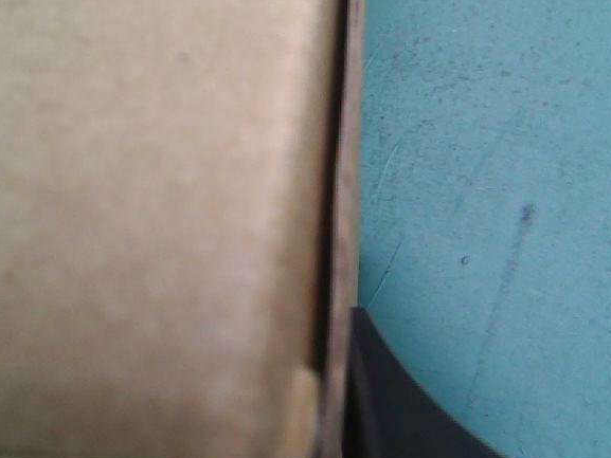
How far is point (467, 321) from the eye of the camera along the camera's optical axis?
0.802 feet

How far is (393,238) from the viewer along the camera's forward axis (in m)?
0.259

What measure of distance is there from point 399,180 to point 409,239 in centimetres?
3.1

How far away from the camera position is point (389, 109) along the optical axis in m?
0.274

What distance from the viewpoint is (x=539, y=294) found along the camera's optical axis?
9.50 inches

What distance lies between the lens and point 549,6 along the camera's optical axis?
0.888 ft

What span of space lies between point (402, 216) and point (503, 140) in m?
0.063

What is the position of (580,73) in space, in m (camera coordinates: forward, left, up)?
(0.260, -0.138, 0.078)

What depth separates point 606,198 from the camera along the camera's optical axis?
24.5 centimetres

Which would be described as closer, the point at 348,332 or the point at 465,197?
the point at 348,332

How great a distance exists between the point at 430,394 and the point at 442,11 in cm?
19.9

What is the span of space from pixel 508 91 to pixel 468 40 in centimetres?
3.6

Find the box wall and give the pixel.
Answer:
(150,216)

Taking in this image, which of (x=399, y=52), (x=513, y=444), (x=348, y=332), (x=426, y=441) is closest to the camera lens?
(x=426, y=441)

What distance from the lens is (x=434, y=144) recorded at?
266 millimetres

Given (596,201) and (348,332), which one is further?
(596,201)

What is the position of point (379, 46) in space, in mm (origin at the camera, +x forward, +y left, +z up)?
(283, -41, 100)

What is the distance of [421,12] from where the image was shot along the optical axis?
28.3 cm
